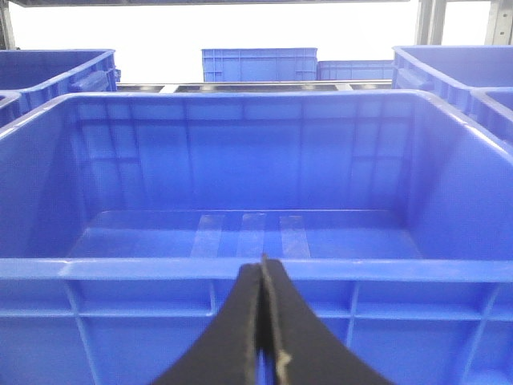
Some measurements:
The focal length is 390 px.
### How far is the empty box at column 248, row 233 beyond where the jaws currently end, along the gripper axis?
31.6 centimeters

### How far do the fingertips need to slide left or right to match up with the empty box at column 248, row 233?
0.9 centimeters to the left

